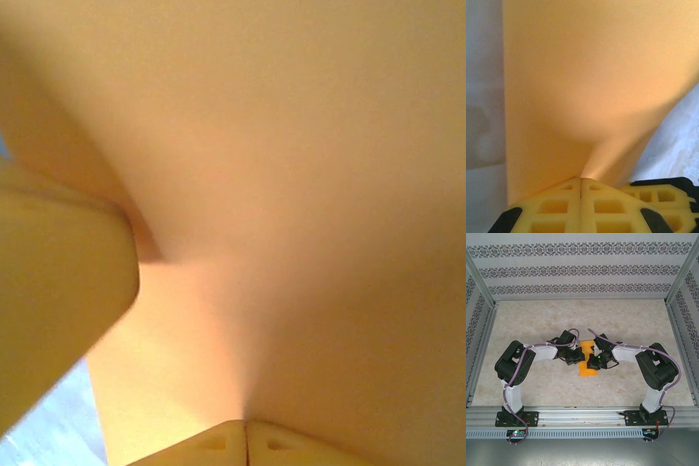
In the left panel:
1. In the gripper frame, how far must I translate up or down so I'm aligned with the sheet at (356, 204) in mm? Digits only. Use signs: + is up.
55
2. Do I correct left or right to get aligned with the sheet at (356, 204)?
right
